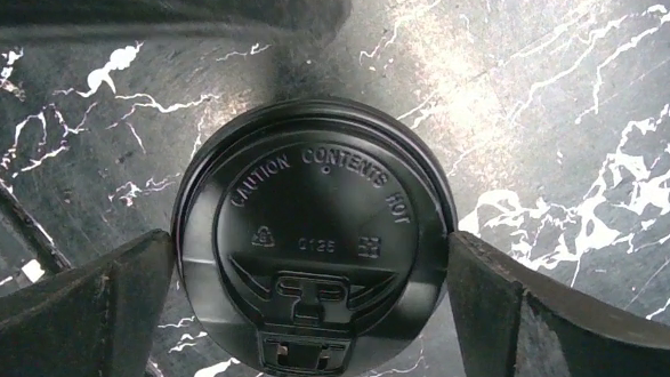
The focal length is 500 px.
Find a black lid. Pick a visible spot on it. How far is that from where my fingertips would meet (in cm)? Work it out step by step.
Where the fingertips would meet: pixel (305, 240), depth ≈ 14.9 cm
Black lid: pixel (315, 210), depth ≈ 14.2 cm
Ahead = object depth − fingertip depth = 14.2 − 14.9 = -0.7 cm
Right of the fingertips ≈ 0.3 cm
Down from the fingertips ≈ -0.9 cm
Straight-line distance = √(ahead² + right² + down²) = √((-0.7)² + 0.3² + (-0.9)²) = 1.2 cm
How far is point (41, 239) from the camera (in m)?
0.259
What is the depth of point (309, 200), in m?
0.141
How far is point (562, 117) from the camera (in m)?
0.236
